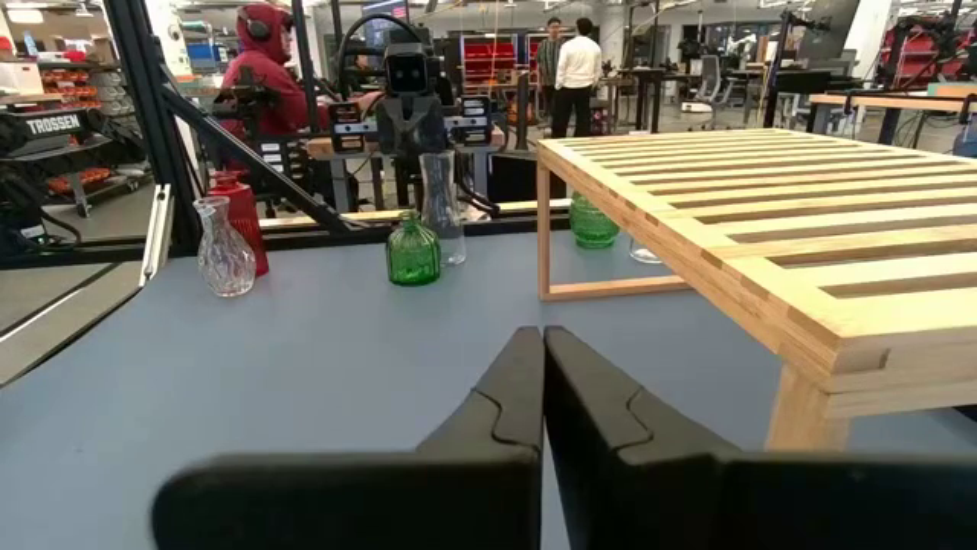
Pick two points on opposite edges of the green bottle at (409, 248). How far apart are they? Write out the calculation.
True size ≈ 6.1 cm
Edge pixels: (386, 248), (438, 248)
Size in pixels = 438 − 386 = 52 px
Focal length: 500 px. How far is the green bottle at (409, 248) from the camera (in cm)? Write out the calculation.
Distance = focal length × true size ÷ size in pixels = 500 × 6.1 ÷ 52 = 58.7 cm
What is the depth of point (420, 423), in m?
0.35
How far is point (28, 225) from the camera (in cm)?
72.8
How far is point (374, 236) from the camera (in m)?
0.74
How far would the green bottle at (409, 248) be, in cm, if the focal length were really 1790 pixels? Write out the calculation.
Distance = focal length × true size ÷ size in pixels = 1790 × 6.1 ÷ 52 = 210.0 cm
